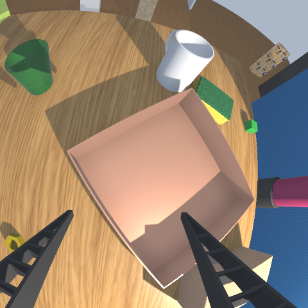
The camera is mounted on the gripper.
**Question:** Which is closer to the camera if you compare the nut @ (x=11, y=242) and the sponge @ (x=214, y=100)?
**Answer:** The nut is closest.

**Question:** What distance is the cup @ (x=25, y=59) from the camera at? A rough figure will do.
**Answer:** Estimated at 7 inches.

**Question:** How far does the camera sit from the point at (x=284, y=98)? A rough figure will do.
**Answer:** Approximately 19 inches.

**Question:** How far apart, point to point, are the mug @ (x=183, y=61) and the cup @ (x=25, y=59)? A rough figure will do.
**Answer:** Estimated: 11 inches.

**Question:** Need the camera-distance difference: the block @ (x=251, y=126) minus the point at (x=123, y=98). A rough figure will do.
**Answer:** The block @ (x=251, y=126) sits 3 inches further back.

**Question:** How long would a straight line from the nut @ (x=11, y=242) to the sponge @ (x=214, y=100) be? A rough figure will do.
**Answer:** Somewhere around 19 inches.

